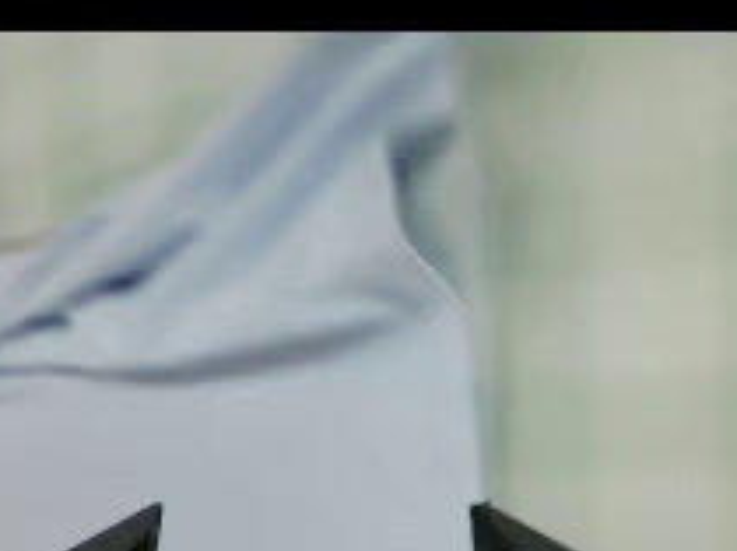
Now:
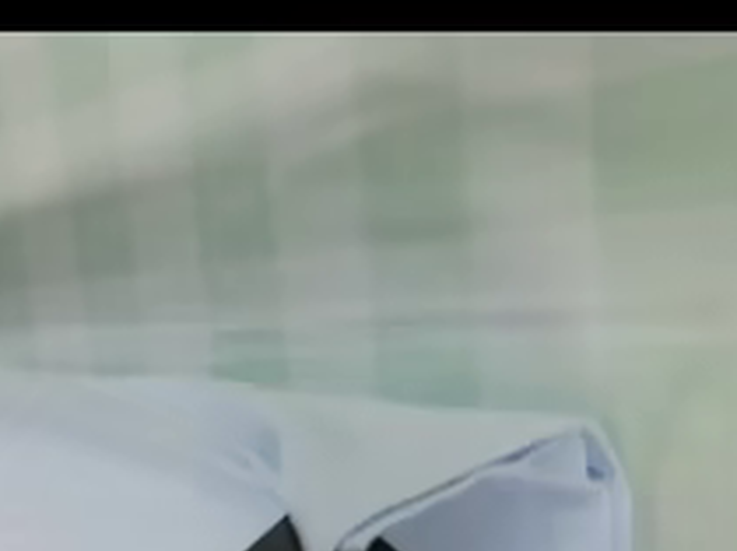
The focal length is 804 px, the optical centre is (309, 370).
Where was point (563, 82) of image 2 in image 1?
out of view
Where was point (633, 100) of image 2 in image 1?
out of view
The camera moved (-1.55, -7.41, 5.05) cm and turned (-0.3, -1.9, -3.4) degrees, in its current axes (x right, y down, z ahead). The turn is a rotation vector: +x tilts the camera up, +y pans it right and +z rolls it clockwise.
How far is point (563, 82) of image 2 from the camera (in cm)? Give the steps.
Same point in image 1: out of view, so can't triangulate
Estimated depth ≈ 23.8 cm
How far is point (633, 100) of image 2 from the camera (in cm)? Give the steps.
Same point in image 1: out of view, so can't triangulate
Estimated depth ≈ 22.8 cm
